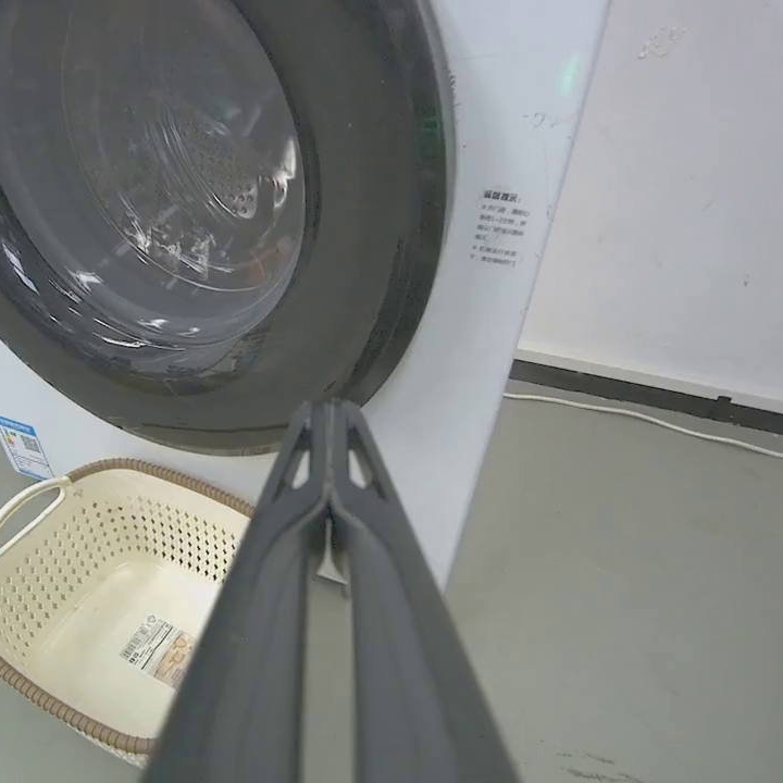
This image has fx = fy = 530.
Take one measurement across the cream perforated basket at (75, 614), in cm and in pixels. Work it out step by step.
Actual span ≈ 25.7 cm
Edges: (37, 704), (140, 463)
Span in the image = √((140 − 37)² + (704 − 463)²) = 262 px
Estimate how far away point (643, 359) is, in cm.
87.8
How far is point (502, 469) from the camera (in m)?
0.81
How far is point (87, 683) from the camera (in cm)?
55.2
